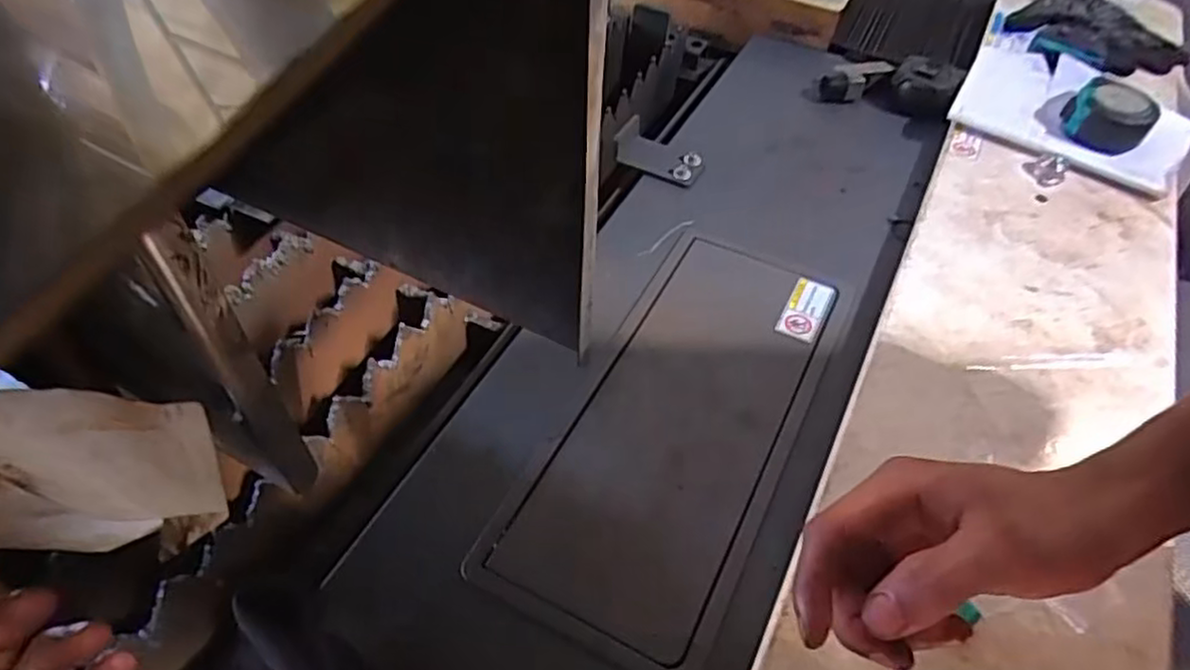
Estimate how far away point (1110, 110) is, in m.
0.673
